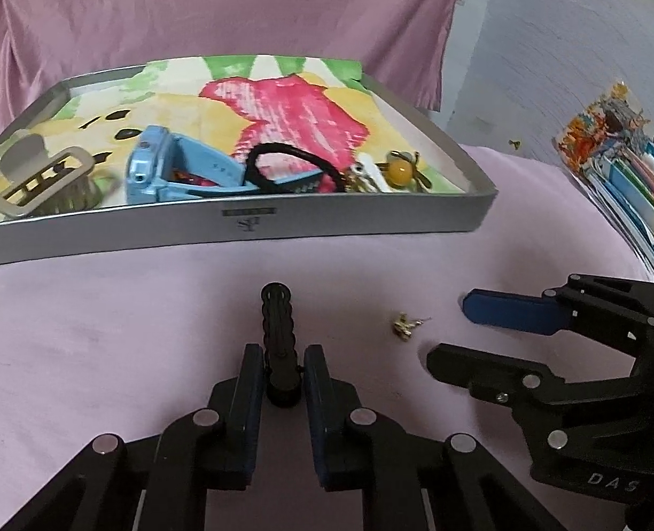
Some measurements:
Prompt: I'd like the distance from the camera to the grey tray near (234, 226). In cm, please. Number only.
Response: 14.8

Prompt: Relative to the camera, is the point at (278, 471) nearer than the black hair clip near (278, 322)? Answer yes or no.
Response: Yes.

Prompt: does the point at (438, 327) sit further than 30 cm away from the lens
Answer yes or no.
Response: No.

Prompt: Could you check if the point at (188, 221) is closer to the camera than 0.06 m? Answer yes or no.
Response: No.

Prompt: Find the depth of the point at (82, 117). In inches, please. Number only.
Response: 8.6

